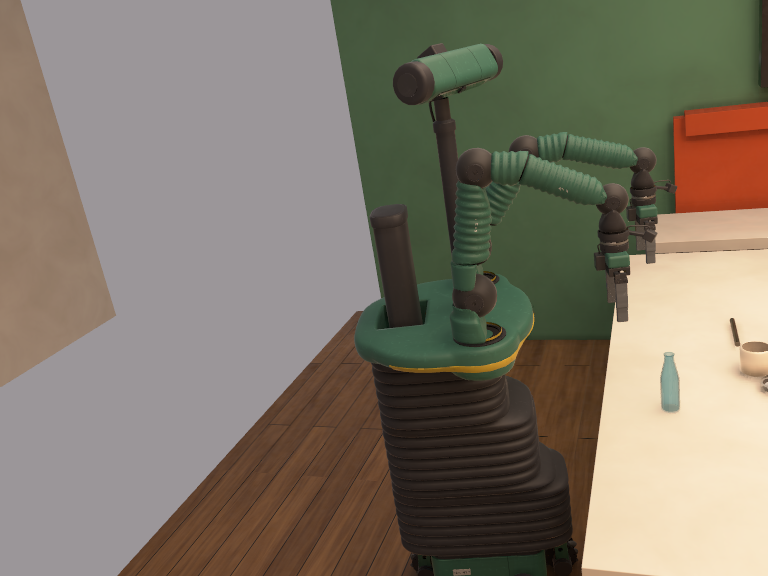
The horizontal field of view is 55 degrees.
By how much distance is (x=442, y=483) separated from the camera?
204.8cm

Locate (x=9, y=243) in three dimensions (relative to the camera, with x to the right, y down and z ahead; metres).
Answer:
(-2.528, -0.300, 4.937)

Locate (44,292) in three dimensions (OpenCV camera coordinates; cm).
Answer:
(-241.5, 3.2, 520.4)

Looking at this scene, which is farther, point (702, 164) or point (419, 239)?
point (419, 239)

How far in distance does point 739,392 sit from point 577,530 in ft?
3.164

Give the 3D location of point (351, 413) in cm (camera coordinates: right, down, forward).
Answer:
(-16.7, 64.5, 376.1)

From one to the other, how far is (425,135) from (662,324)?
1.965 meters

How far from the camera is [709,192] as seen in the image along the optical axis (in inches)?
139.28

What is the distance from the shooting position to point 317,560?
9.007 ft

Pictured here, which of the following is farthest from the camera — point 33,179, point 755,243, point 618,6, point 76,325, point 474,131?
point 76,325

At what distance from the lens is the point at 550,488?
2.062 m

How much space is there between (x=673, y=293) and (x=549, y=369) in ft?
4.253

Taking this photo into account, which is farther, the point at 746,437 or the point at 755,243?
the point at 755,243

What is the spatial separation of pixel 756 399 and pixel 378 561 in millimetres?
1446

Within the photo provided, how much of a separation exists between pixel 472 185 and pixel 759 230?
6.711 ft

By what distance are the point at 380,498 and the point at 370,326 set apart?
1307 mm

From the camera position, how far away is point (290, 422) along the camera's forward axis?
3.774 metres

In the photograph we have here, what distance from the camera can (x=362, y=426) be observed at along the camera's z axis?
3620 mm

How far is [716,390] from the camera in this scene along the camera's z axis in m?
1.995

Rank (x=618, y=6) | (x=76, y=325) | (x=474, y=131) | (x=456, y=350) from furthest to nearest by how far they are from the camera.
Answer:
1. (x=76, y=325)
2. (x=474, y=131)
3. (x=618, y=6)
4. (x=456, y=350)

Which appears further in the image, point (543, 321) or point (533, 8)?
point (543, 321)

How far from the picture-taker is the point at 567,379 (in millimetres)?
3738

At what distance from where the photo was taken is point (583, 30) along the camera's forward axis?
3547 mm
